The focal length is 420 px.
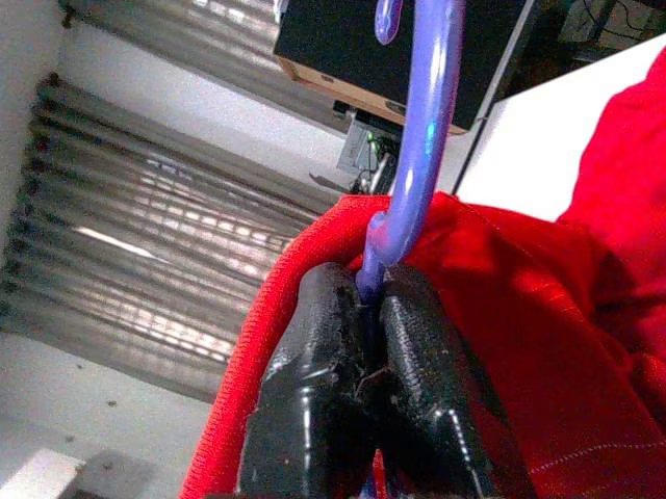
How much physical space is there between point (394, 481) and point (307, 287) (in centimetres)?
3.6

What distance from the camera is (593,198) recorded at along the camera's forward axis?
26.8cm

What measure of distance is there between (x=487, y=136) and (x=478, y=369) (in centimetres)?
61.8

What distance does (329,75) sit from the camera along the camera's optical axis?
27.32 inches

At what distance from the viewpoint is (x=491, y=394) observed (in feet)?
0.204

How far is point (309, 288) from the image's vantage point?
0.259 feet

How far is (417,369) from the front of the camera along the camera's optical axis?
2.39 inches

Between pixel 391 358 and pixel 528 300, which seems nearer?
pixel 391 358

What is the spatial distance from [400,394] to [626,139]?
27.7 centimetres

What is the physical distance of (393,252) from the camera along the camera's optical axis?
64 millimetres

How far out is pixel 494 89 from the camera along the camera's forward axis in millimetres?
659

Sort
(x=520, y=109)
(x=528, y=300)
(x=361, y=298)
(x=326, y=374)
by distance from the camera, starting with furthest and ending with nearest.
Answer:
(x=520, y=109), (x=528, y=300), (x=361, y=298), (x=326, y=374)

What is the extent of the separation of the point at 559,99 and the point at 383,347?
46.2cm

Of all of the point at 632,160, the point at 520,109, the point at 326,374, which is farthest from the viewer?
the point at 520,109

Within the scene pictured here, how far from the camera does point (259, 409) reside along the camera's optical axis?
61 mm

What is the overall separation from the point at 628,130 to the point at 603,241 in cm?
9.1

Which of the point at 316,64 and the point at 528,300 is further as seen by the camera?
the point at 316,64

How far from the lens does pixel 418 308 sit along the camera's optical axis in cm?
7.0

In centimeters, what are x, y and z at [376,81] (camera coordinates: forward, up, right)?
(69.0, 27.7, 7.2)

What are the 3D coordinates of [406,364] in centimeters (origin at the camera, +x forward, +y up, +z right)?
(6.2, -1.7, 1.1)

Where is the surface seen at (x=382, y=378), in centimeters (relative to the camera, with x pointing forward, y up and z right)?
(6.3, -2.0, 0.7)

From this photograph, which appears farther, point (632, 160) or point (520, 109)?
point (520, 109)

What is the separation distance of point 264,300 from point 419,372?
47 mm
